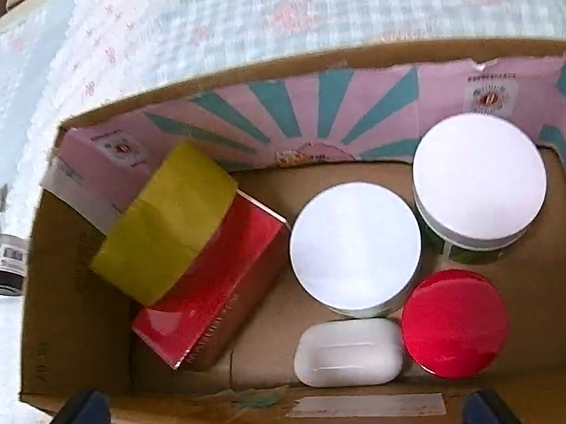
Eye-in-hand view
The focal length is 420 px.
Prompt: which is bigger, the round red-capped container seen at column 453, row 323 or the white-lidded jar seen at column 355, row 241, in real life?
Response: white-lidded jar

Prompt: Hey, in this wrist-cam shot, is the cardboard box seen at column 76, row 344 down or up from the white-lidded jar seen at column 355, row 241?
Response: down

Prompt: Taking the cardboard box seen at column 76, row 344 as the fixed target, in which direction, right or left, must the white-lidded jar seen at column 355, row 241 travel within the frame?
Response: left

